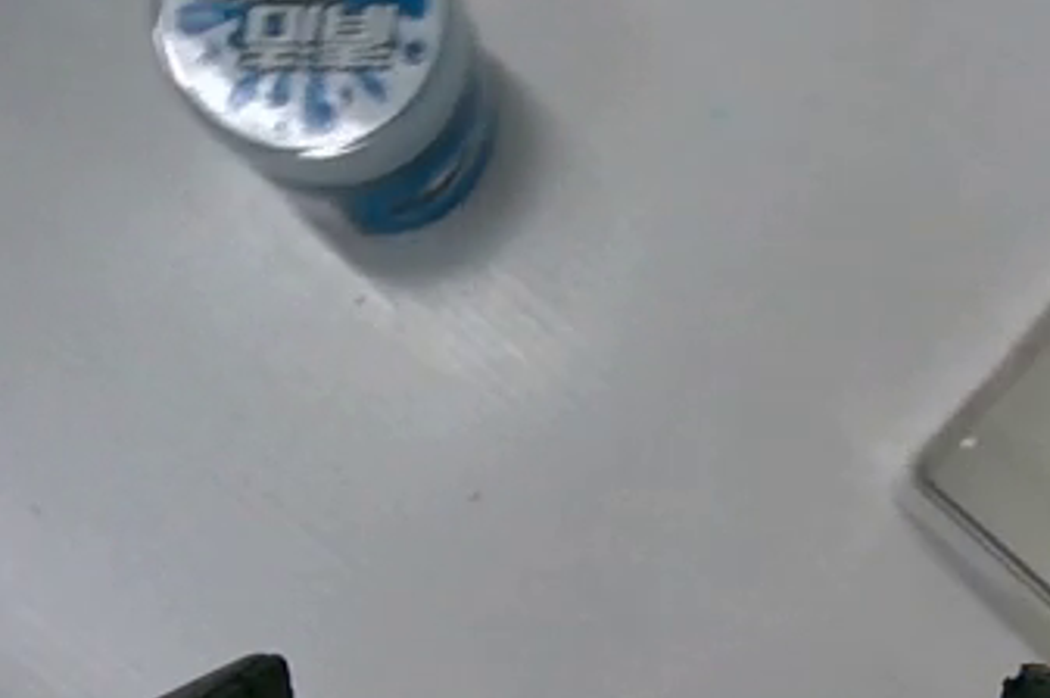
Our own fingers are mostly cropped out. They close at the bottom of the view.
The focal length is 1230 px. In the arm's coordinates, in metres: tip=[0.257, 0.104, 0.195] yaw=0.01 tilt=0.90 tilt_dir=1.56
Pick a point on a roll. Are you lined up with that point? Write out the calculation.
Roll: pixel (316, 29)
Spot straight below the gripper: (651, 621)
Error right in the picture ~ -0.070 m
Error up in the picture ~ 0.125 m
Picture right, in the arm's axes = (cos(yaw), sin(yaw)) = (cos(0.01), sin(0.01)) = (1.000, 0.010)
Picture up, in the arm's axes = (-sin(yaw), cos(yaw)) = (-0.010, 1.000)
Move = error right * picture right + error up * picture up = -0.070 * (1.000, 0.010) + 0.125 * (-0.010, 1.000) = (-0.071, 0.124) m
Goal = tip + move = (0.257, 0.104) + (-0.071, 0.124) = (0.186, 0.228) m
Distance to move = sqrt((-0.071)**2 + 0.124**2) = 0.143 m
Lined up (within 0.02 m)? 0.143 >= 0.02, so no
